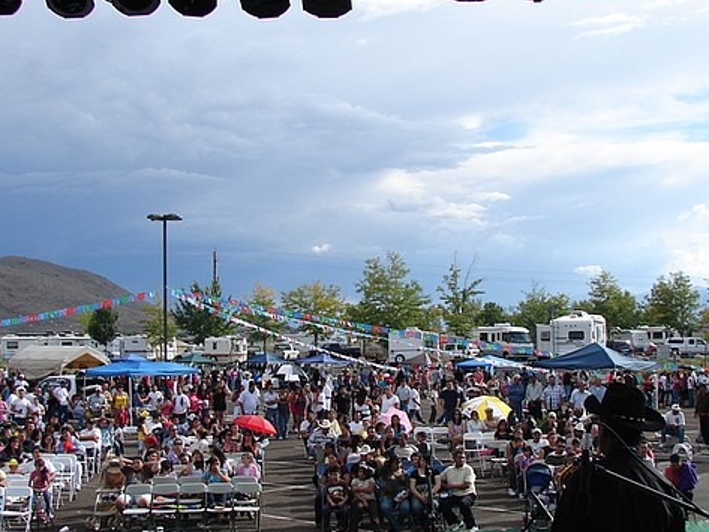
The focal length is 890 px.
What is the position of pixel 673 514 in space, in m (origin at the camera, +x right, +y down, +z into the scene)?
(1.60, 1.25, 4.41)

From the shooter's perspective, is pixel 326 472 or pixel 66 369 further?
pixel 66 369

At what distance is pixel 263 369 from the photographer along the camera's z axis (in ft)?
161

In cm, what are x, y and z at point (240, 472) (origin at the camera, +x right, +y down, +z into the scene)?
(-175, 318, 1363)

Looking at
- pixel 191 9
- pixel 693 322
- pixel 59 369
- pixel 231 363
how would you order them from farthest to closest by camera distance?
pixel 693 322, pixel 231 363, pixel 59 369, pixel 191 9

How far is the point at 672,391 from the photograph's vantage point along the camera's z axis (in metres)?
31.7

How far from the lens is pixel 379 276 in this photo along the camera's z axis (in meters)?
58.0

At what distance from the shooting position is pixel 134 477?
13656 millimetres

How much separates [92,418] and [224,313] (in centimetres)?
2908

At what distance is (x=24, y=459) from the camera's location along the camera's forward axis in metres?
15.2

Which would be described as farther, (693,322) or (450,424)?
(693,322)

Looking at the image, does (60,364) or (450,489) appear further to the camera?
(60,364)

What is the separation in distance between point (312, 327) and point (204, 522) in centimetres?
4647

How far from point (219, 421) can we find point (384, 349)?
1459 inches

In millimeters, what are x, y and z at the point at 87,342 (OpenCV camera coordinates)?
(-15453, 4438, 51577)

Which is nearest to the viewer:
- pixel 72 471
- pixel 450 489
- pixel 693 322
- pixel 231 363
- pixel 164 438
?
pixel 450 489

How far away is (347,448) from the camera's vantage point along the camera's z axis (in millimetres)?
14846

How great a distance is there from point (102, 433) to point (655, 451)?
1196 centimetres

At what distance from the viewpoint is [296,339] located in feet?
208

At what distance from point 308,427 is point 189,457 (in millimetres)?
6815

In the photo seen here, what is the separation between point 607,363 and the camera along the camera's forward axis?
2053 centimetres

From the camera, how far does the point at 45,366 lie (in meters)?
32.5

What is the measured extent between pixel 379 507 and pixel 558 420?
8.01 meters
